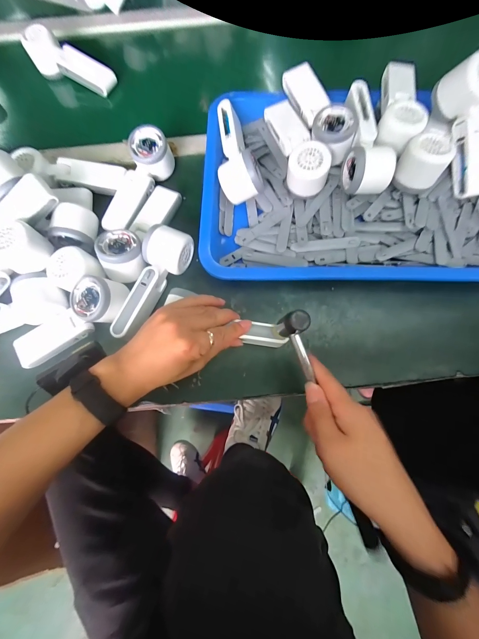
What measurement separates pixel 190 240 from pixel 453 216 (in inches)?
15.33

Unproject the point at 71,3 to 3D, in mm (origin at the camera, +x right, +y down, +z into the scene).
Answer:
(-382, -720, 598)

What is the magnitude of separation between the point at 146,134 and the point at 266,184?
196mm

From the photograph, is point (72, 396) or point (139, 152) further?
point (139, 152)

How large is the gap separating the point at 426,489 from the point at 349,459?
0.355 metres

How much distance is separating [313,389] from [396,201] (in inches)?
12.59

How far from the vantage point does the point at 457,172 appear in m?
0.377

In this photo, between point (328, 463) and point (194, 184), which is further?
point (194, 184)

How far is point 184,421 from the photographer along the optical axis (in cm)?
106.2

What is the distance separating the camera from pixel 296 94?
1.344ft

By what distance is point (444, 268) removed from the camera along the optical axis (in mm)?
352

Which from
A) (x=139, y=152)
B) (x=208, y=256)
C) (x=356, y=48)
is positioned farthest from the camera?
(x=356, y=48)

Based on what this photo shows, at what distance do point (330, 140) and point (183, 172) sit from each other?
0.779 ft

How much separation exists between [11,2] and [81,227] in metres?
1.018

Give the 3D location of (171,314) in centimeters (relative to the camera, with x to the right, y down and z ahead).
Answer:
(-7.3, -0.5, 28.0)

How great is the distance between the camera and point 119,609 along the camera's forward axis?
40.1 centimetres

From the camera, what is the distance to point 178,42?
72.7 centimetres

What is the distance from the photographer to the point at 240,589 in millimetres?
270

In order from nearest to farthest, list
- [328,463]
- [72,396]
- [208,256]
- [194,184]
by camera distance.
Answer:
[328,463]
[72,396]
[208,256]
[194,184]

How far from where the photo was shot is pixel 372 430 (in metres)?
0.238

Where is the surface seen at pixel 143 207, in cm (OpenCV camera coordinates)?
(-14.8, -17.2, 40.5)

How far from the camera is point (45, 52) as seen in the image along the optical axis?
0.486m

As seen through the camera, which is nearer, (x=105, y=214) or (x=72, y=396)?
(x=72, y=396)
